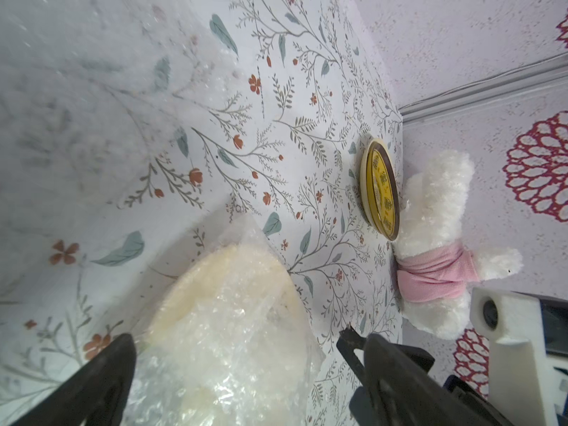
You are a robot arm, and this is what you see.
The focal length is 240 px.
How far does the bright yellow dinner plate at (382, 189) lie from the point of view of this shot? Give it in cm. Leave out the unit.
44.1
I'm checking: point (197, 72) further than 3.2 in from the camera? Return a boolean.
true
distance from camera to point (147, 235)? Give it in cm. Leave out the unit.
13.3
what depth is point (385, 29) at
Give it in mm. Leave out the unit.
457
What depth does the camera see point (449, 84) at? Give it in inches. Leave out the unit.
23.1
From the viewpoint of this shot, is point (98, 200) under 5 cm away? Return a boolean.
false
